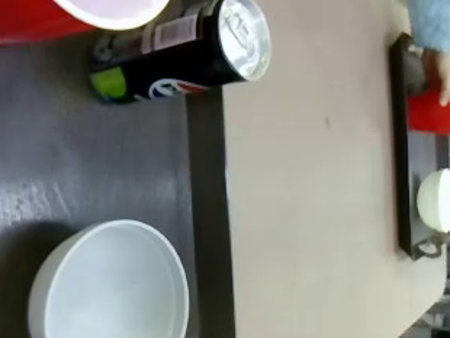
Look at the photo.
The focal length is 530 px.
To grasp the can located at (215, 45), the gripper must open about 4.8 cm.
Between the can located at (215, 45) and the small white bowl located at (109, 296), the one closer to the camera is the can.
